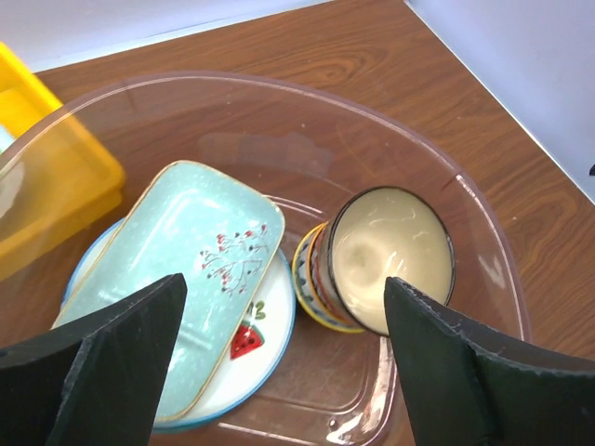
[request] How far must I translate sideways so my jaws align with the white plate at (240, 376) (centimetres)?
[reply] left 4.9
[request] Along the line the hand is pointing, how far ahead of the fingertips does the white plate at (240, 376) lie (centimetres)?
[reply] 3.6
